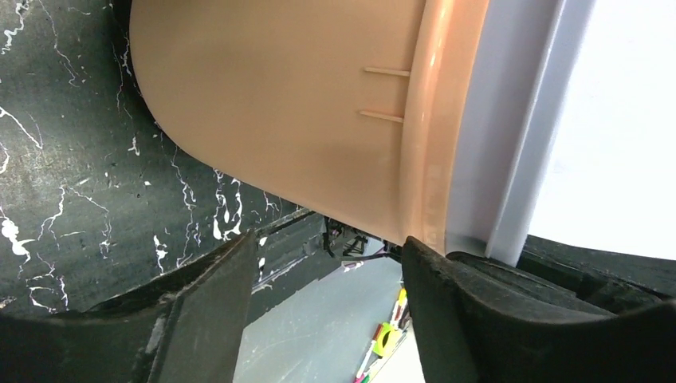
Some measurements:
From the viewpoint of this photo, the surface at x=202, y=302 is 88 millimetres away.
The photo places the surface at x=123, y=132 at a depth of 281 millimetres.
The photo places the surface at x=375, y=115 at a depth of 144 millimetres.
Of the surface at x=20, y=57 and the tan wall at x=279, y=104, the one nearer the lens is the tan wall at x=279, y=104.
